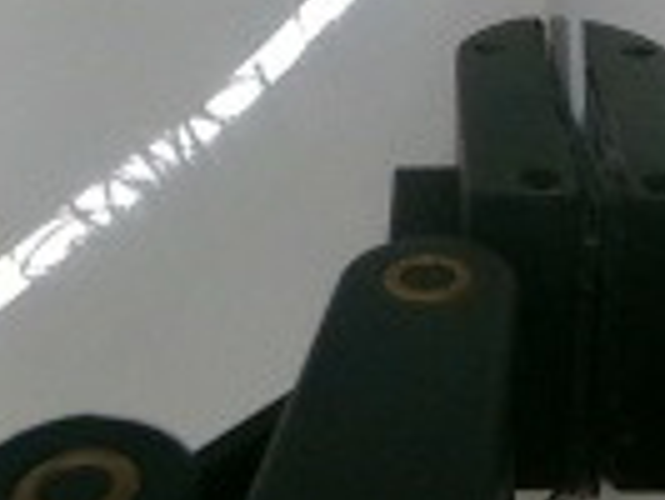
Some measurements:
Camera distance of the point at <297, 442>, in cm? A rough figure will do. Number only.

7

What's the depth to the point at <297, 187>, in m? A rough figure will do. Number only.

0.18

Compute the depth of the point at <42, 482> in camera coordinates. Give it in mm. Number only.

66

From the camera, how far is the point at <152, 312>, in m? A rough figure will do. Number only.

0.18

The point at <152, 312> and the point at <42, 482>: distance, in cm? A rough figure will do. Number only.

12

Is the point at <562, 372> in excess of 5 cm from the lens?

yep

